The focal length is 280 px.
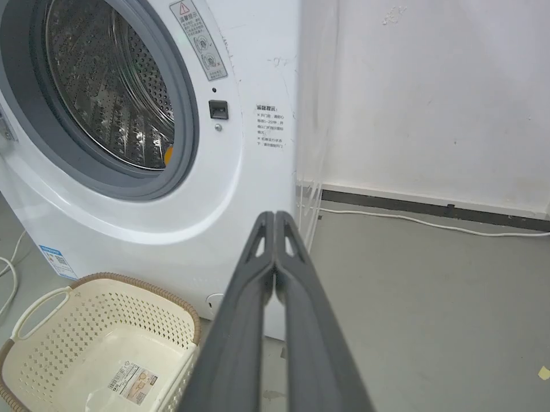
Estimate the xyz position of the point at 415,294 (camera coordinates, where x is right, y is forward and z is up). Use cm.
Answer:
(34.0, 68.3, -21.6)

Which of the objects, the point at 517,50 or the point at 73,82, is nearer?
the point at 73,82

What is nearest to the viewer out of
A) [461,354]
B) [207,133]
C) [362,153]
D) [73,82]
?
[207,133]

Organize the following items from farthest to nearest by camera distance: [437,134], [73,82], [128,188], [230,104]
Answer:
[437,134]
[73,82]
[128,188]
[230,104]

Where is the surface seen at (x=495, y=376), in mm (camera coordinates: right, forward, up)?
(425, 530, -330)

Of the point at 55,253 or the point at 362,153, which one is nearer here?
the point at 55,253

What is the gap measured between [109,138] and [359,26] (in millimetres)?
631

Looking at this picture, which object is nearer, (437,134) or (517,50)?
(517,50)

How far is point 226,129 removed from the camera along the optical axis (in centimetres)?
33.9

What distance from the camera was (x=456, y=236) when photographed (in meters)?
0.834

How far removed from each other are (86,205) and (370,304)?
64.6 centimetres

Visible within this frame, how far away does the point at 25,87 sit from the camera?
418 millimetres

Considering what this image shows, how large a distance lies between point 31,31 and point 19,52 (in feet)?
0.124

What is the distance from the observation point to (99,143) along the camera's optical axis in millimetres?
542

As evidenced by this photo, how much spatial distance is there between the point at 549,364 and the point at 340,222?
1.843ft

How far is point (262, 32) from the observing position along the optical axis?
0.825 ft

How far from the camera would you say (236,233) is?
16.19 inches

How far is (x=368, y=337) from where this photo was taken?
60.2 centimetres

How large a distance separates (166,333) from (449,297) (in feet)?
2.152

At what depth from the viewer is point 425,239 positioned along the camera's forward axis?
2.724 ft

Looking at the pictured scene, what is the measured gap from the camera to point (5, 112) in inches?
17.06

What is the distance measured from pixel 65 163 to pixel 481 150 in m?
0.973

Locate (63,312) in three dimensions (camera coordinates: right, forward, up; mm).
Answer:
(-406, 515, -204)
